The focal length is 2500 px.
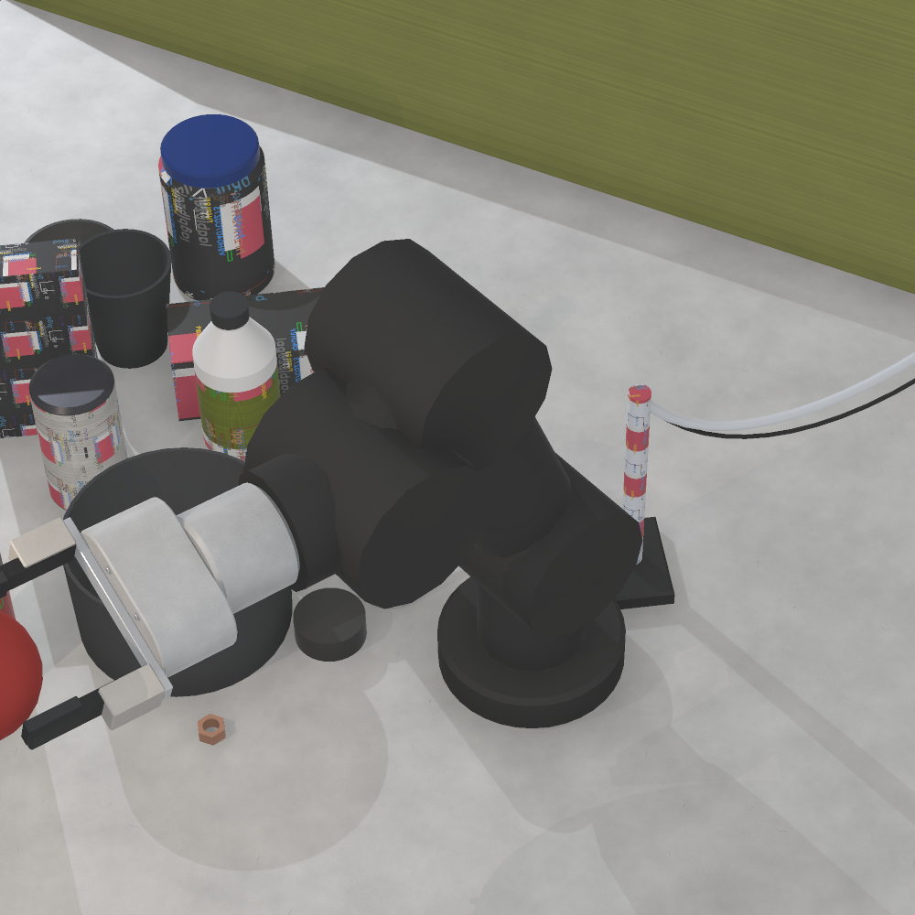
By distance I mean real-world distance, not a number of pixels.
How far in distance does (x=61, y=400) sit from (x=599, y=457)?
437 mm

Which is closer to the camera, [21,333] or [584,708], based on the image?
[584,708]

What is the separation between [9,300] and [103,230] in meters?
0.253

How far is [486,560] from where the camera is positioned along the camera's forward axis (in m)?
1.749

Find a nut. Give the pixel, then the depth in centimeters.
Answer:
(211,723), 184.8 centimeters

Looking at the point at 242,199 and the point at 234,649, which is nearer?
the point at 234,649

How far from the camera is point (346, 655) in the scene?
189.1cm

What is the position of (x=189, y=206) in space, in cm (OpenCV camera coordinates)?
(-22.3, -20.9, 207.6)

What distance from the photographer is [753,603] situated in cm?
192.4

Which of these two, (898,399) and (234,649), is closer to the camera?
(234,649)

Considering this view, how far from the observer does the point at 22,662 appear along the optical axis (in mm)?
1437

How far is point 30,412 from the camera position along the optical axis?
2039 mm

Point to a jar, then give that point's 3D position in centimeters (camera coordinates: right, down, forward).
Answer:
[216,207], at (-20.0, -20.8, 207.3)

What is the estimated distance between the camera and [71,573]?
183.2 cm

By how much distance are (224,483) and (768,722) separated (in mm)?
454

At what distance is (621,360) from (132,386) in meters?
0.412

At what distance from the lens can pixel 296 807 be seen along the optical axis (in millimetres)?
1801

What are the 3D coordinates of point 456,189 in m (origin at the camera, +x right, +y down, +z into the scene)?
(-0.001, -0.242, 2.260)

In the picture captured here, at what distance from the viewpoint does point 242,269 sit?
213.1cm
